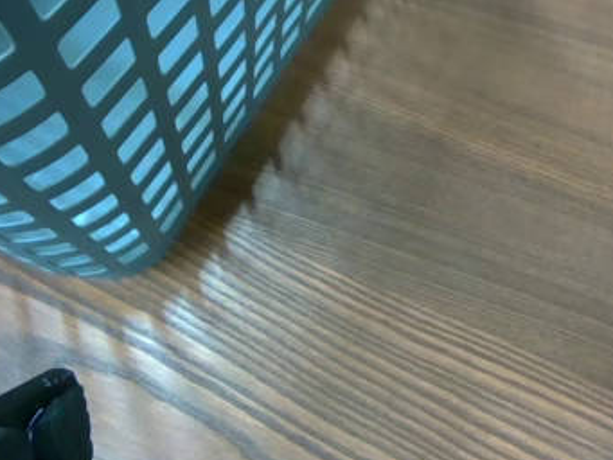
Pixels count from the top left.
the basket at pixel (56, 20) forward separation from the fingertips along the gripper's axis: 9.8 centimeters
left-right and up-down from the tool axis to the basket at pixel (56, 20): left 8.8 centimeters and up 4.4 centimeters
